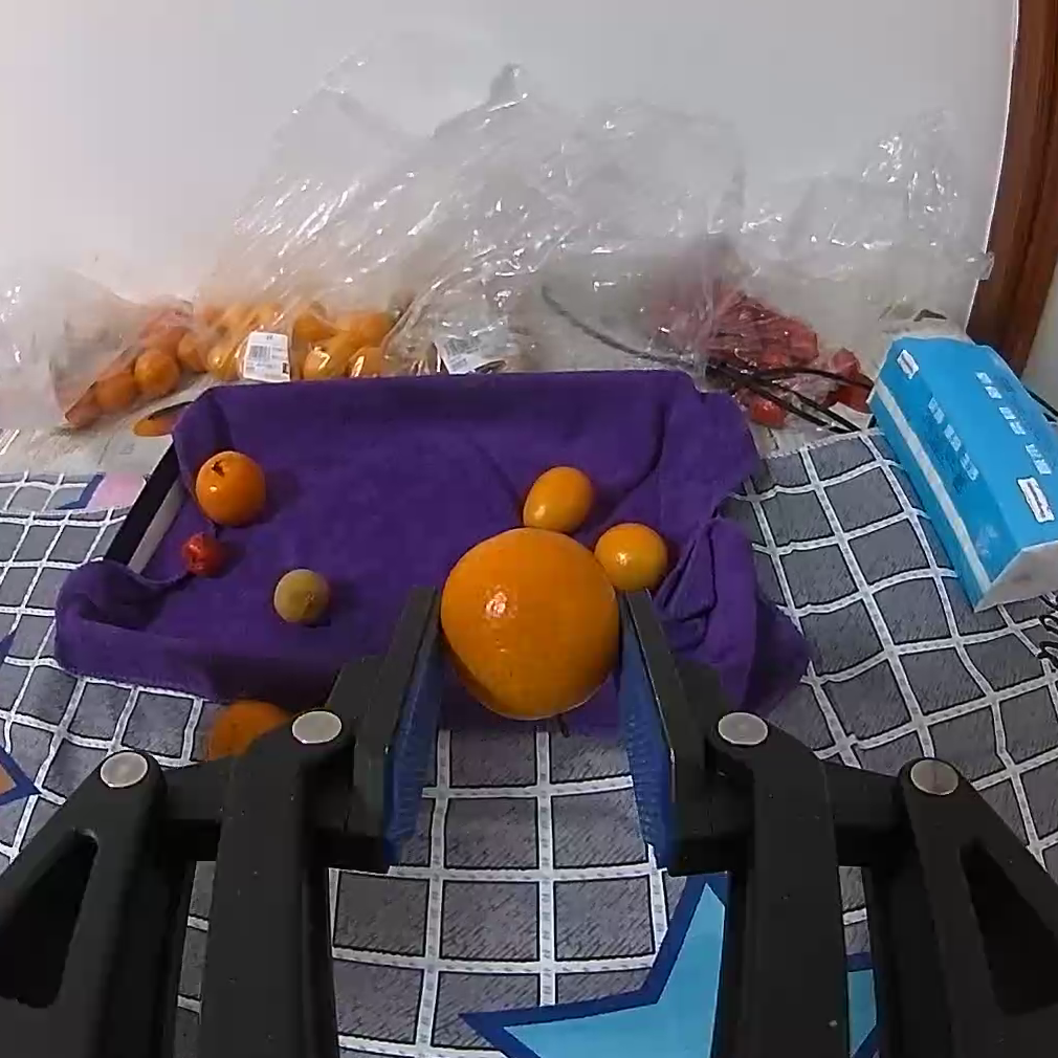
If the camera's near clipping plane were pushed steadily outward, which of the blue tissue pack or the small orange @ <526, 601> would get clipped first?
The small orange.
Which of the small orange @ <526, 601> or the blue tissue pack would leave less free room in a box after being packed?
The blue tissue pack.
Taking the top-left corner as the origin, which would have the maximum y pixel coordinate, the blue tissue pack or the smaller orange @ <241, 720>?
The smaller orange.
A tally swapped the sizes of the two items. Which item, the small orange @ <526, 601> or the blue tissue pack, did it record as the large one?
The small orange.
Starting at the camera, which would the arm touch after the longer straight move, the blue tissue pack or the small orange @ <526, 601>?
The blue tissue pack.
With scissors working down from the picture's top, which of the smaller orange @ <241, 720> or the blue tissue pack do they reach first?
The blue tissue pack.
